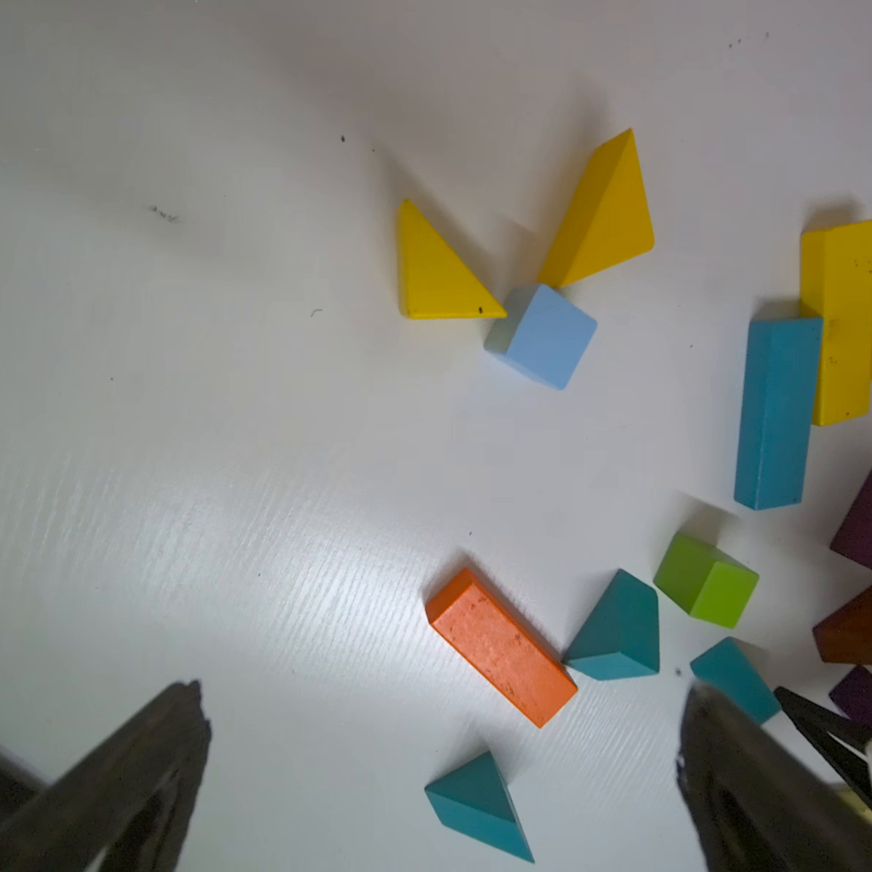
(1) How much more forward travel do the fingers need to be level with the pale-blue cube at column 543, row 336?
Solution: Roughly 124 millimeters
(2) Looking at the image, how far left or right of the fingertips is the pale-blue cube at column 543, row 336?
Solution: Right by 40 millimeters
